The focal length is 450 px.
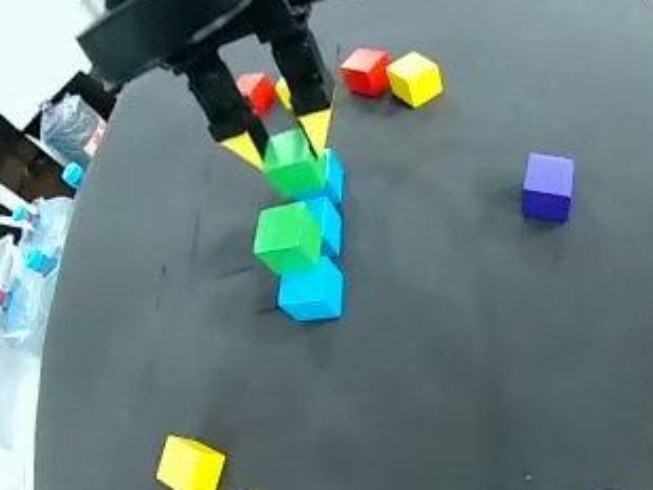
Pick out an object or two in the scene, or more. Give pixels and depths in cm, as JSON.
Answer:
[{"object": "lone yellow cube", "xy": [189, 465], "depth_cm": 24.3}]

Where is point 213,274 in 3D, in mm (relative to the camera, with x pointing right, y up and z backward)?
(-90, -20, -345)

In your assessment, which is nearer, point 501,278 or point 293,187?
point 501,278

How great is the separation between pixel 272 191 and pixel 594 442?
293 mm

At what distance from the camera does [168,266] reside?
37.1 cm

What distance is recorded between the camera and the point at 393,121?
352 millimetres

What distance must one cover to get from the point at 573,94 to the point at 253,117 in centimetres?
24.3

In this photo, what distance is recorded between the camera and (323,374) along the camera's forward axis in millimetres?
269

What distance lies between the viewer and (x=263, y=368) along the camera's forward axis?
0.944ft

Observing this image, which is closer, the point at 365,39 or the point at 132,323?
the point at 132,323

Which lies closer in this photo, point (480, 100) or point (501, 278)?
point (501, 278)

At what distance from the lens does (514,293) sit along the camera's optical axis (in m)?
0.248

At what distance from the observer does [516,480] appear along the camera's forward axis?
196mm

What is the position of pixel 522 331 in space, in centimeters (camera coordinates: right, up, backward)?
(11.2, -4.8, -23.5)

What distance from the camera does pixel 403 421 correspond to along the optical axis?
0.237 meters

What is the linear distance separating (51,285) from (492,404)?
1202 mm

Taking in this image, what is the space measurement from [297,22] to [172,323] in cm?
24.1

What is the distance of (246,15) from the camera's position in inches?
7.61
